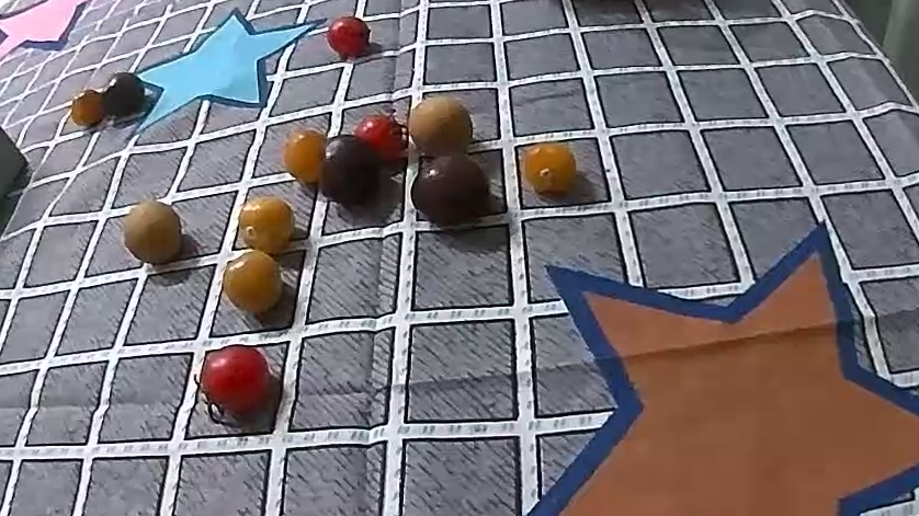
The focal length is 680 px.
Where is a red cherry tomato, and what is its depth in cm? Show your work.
Location: (236, 373)
Edge pixels: (235, 346), (235, 414)
Span in the image = 414 − 346 = 68 px
Real span ≈ 2.2 cm
Depth = focal length × real span / span in the image = 680 × 2.2 / 68 = 22.0 cm
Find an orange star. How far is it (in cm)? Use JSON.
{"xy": [748, 417], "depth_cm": 18.3}
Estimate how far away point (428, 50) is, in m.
0.32
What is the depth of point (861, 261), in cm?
20.3
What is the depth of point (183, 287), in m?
0.26
